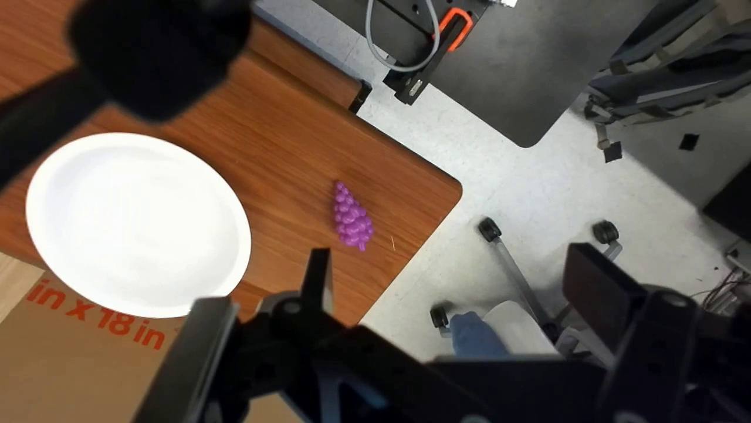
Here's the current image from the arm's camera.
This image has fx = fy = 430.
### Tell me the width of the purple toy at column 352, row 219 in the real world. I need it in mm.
Approximately 37 mm

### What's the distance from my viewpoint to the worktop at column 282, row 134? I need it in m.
Approximately 0.46 m

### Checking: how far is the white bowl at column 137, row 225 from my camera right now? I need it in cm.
Approximately 49 cm

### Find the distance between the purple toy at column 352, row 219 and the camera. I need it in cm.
Approximately 48 cm

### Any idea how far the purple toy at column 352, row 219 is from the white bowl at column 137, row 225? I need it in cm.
Approximately 24 cm

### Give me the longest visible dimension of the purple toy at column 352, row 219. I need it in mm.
Approximately 67 mm

